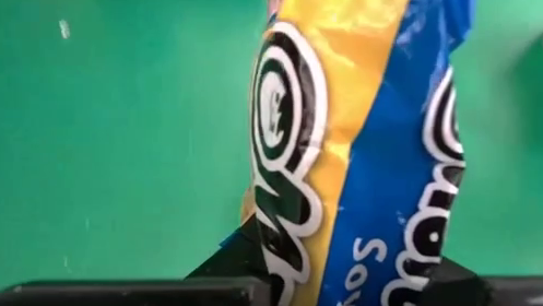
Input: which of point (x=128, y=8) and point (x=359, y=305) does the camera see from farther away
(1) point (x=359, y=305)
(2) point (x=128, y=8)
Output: 2
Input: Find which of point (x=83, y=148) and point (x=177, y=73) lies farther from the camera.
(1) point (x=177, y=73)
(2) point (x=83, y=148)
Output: 1
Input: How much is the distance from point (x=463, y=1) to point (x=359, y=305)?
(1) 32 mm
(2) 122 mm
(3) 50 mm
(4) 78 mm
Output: 3
